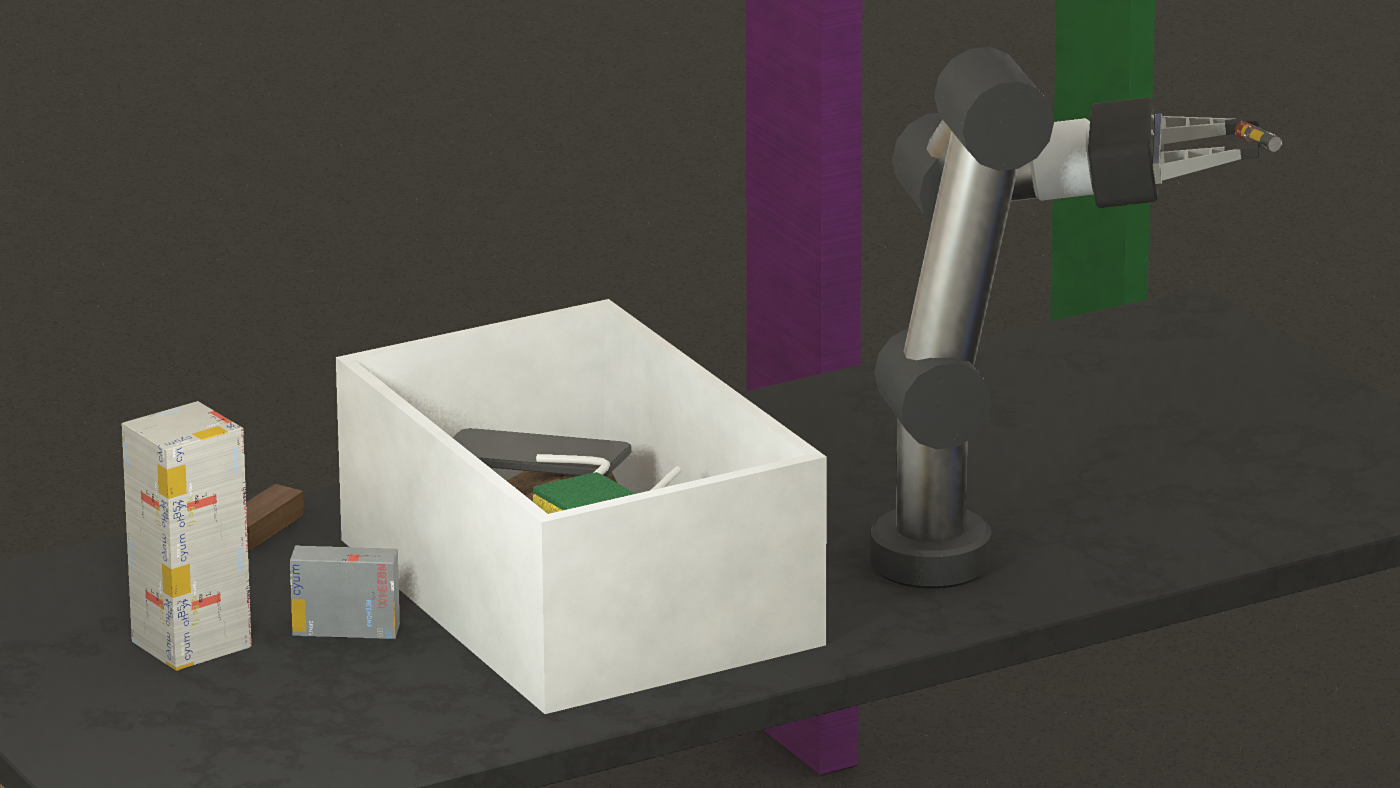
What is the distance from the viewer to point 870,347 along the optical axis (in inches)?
310.25

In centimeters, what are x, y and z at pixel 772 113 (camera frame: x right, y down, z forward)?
(7.7, -29.8, 656.6)

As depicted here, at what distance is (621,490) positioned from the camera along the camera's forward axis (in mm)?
5077

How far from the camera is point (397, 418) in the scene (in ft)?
16.799

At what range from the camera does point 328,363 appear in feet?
25.730

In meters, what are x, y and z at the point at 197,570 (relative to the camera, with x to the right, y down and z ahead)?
(-0.409, 0.144, 5.028)

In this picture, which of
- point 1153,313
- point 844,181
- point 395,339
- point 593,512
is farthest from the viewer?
point 395,339

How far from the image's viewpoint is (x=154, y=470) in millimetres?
4993

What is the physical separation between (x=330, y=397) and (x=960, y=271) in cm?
273.6

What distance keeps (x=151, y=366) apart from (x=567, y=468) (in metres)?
2.733

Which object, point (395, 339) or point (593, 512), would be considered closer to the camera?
point (593, 512)

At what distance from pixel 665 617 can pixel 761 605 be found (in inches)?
3.52

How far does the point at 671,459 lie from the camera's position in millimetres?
5250

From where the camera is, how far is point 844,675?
5035 millimetres

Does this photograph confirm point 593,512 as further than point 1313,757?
No

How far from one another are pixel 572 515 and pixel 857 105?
1.643m

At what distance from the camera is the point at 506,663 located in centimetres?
502.1
